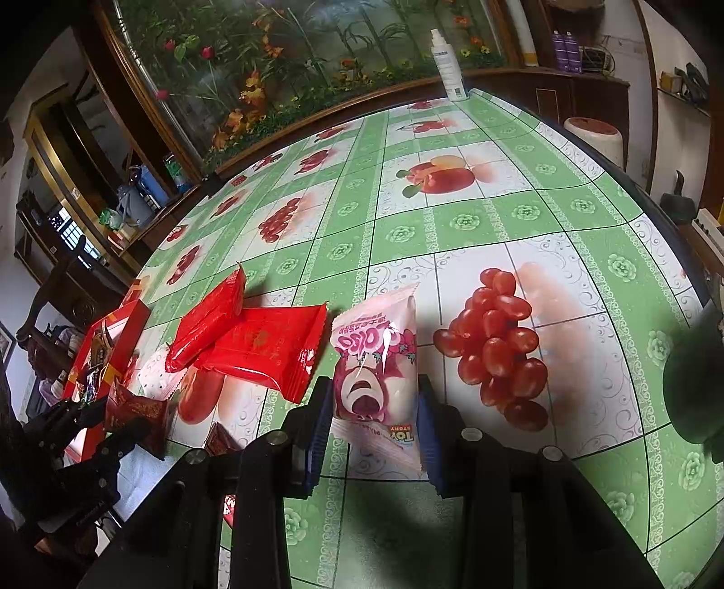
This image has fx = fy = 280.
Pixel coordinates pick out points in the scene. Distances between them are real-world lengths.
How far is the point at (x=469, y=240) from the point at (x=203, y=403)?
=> 22.5 cm
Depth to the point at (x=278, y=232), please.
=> 29.0 cm
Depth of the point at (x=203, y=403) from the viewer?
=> 17.4 cm
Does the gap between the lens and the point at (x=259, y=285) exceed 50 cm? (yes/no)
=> No
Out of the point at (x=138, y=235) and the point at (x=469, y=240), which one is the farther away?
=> The point at (x=138, y=235)
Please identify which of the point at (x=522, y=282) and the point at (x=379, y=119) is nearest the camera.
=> The point at (x=522, y=282)
